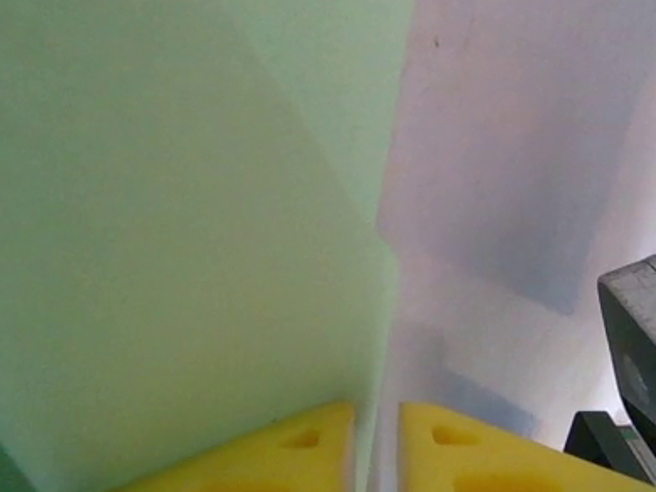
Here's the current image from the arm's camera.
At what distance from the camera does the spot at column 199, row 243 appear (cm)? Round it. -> about 8 centimetres
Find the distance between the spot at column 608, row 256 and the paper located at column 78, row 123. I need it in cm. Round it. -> about 21 centimetres
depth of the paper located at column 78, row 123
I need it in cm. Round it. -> about 6 centimetres
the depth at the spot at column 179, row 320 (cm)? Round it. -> about 8 centimetres
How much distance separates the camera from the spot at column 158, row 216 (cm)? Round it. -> about 7 centimetres
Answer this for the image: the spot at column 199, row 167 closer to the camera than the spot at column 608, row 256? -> yes
